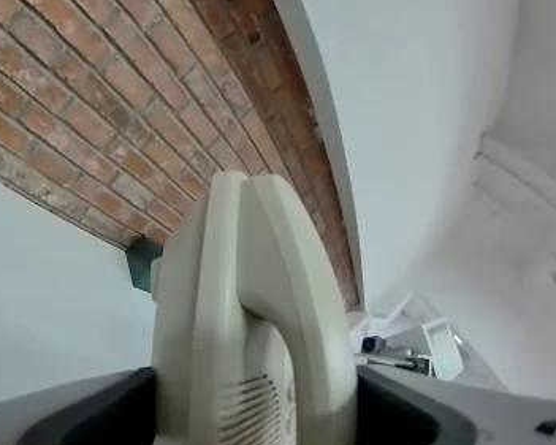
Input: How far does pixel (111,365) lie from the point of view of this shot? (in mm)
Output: About 313 millimeters from the camera.
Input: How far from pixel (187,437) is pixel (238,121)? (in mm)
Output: ~658 millimeters
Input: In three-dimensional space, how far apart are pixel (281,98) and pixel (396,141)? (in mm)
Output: Roughly 481 millimeters.
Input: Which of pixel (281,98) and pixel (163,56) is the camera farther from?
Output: Pixel (281,98) is the farther one.
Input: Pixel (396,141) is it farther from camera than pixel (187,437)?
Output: Yes
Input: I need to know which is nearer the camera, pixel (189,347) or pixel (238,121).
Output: Pretty sure it's pixel (189,347).
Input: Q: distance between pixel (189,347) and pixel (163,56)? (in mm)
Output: Best guess: 562 millimeters.
